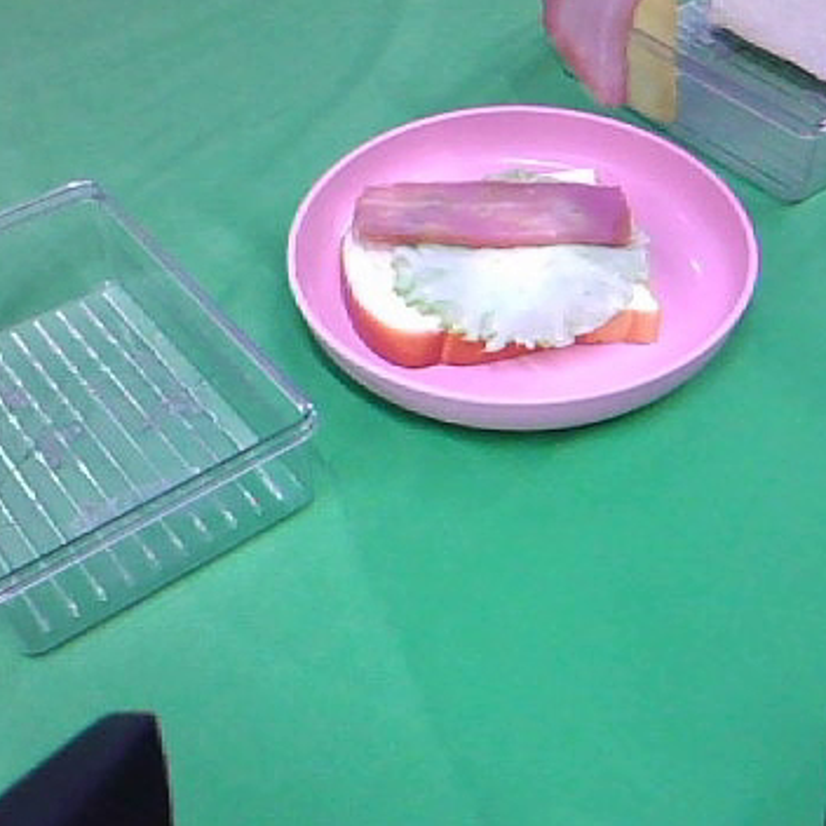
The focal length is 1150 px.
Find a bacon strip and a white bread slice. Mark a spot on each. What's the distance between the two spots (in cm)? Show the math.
Bacon strip: pixel (486, 212), depth ~ 53.4 cm
White bread slice: pixel (820, 19), depth ~ 63.7 cm
Offset across the image ~ 22.2 cm
Depth offset = 63.7 - 53.4 = 10.3 cm
Straight-line distance = sqrt(offset across the image**2 + depth offset**2) = sqrt(22.2**2 + 10.3**2) = 24.5 cm
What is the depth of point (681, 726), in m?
0.400
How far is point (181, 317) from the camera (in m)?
0.500
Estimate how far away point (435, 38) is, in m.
0.697
